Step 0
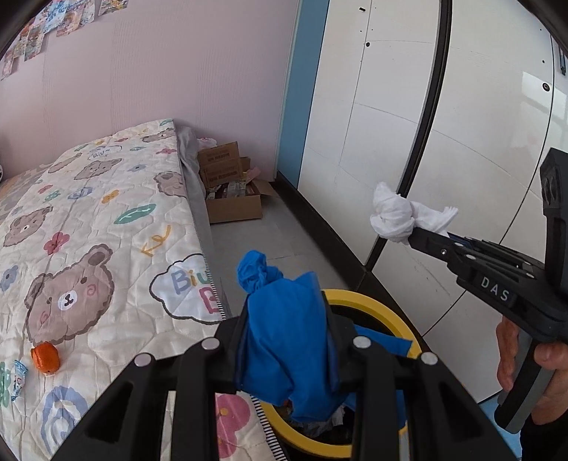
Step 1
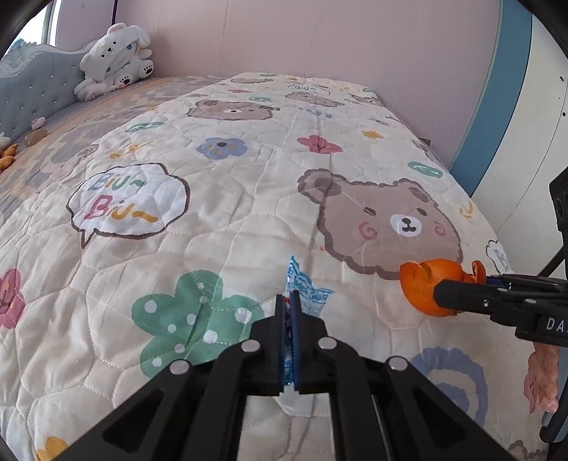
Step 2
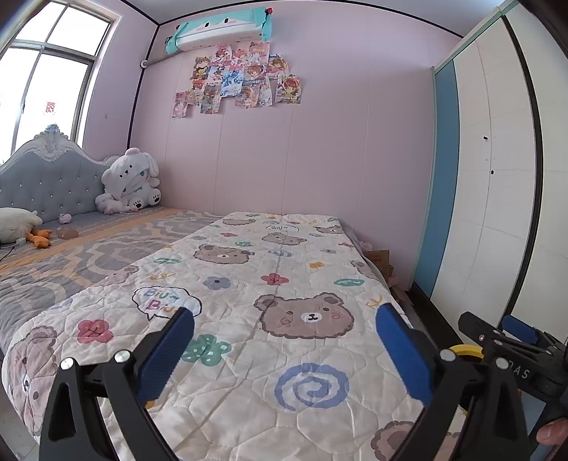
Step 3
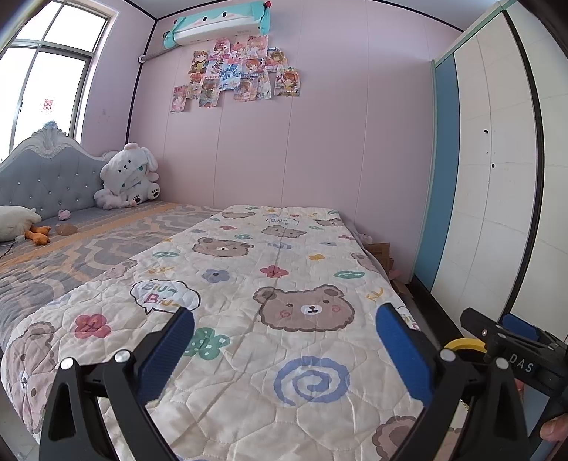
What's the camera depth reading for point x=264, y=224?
1.309 m

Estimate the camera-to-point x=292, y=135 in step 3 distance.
1.699 m

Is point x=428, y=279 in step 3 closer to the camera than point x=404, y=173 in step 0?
nope

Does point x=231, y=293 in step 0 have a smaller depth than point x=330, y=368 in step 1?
nope

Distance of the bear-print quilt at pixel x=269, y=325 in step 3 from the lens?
0.412 m

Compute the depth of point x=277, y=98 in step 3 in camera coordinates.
1.642 m

